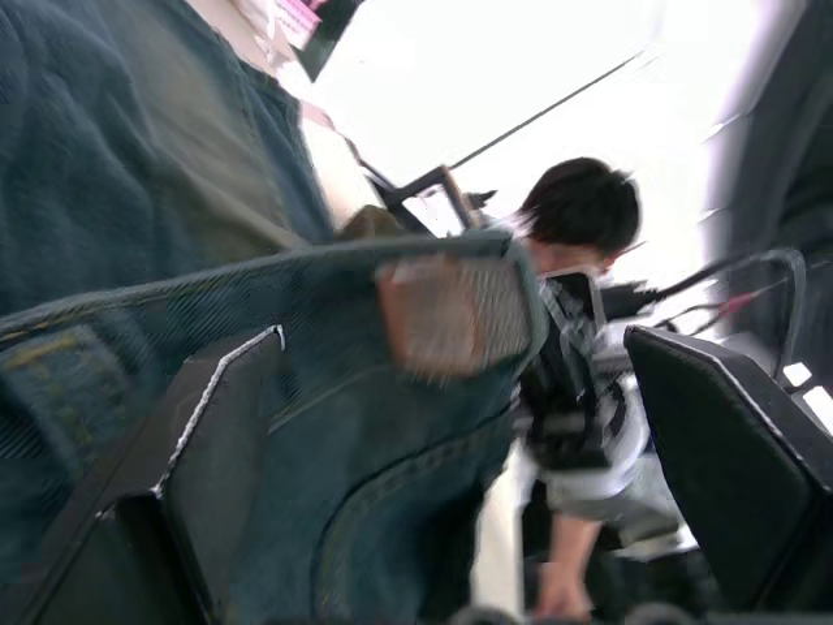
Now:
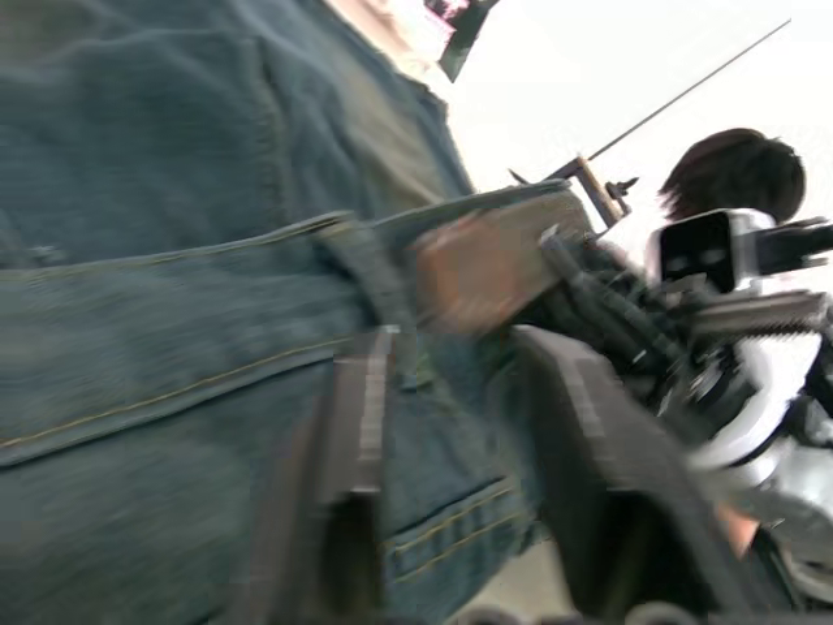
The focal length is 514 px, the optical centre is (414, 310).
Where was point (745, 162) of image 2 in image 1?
[593, 190]
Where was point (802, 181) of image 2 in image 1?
[638, 212]
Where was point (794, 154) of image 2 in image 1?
[634, 187]
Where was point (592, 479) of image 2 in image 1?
on the gripper
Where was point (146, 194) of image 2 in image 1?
out of view
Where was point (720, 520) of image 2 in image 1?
on the gripper
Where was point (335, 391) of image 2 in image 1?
on the gripper
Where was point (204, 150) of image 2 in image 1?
out of view
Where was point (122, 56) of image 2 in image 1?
out of view
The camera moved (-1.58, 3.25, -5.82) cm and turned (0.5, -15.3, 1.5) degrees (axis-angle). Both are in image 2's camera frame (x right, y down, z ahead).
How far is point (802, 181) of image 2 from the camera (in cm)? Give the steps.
In image 1: (638, 212)
Lens distortion: too large to triangulate
Depth: about 86.1 cm
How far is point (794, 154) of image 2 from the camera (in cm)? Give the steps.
In image 1: (634, 187)
Lens distortion: too large to triangulate
Depth: about 87.4 cm
